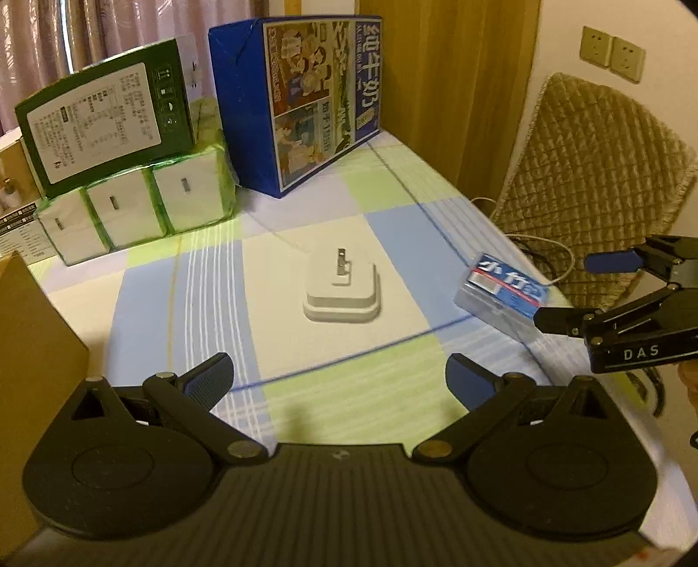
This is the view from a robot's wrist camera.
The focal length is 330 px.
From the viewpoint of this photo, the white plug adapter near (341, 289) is 10 inches away.
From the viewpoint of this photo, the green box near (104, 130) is 10 inches away.
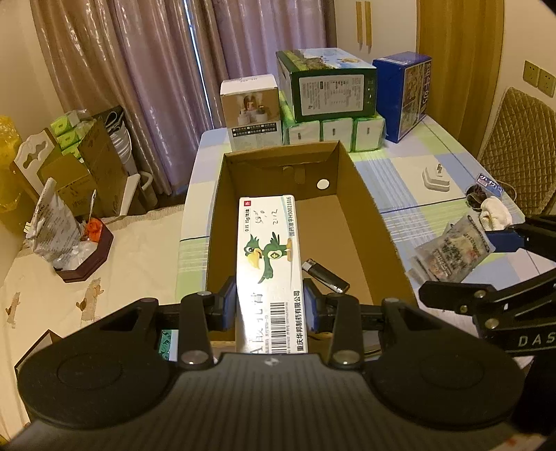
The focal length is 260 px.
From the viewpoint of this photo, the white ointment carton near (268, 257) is 6 inches away.
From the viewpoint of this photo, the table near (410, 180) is 21 inches away.
